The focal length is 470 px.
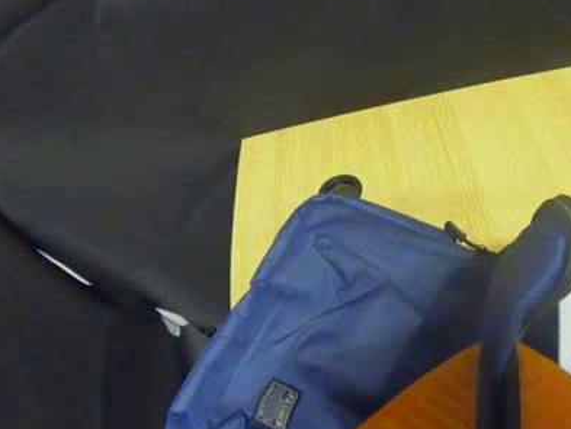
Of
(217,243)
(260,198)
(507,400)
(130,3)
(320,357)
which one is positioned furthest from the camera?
(217,243)

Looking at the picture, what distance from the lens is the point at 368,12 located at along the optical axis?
495 mm

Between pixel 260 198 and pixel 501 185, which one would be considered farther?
pixel 260 198

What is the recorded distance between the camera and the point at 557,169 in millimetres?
492

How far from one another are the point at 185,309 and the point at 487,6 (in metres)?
0.725

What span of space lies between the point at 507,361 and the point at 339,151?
1.794ft

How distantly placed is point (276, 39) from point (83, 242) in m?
0.438

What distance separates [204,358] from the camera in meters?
0.411

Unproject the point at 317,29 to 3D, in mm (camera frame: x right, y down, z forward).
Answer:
(26, -249, 525)

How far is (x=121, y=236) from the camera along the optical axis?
2.309 feet

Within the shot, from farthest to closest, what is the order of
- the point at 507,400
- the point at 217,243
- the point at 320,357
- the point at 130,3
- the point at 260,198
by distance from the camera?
the point at 217,243
the point at 260,198
the point at 130,3
the point at 320,357
the point at 507,400

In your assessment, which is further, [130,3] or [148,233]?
[148,233]

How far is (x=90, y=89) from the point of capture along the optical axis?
0.566m

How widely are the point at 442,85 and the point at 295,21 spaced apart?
247 millimetres

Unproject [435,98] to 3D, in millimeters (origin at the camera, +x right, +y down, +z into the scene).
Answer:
(214, -194, 635)

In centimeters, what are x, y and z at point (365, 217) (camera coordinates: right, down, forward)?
(7.3, 0.3, 42.2)

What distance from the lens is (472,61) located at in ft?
1.856

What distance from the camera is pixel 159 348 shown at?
72.4 cm

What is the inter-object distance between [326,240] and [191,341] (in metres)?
0.474

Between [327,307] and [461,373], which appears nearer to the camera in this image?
[461,373]

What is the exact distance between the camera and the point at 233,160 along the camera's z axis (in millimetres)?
745

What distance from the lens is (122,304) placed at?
2.376 ft

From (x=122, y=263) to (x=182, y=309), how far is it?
0.153m
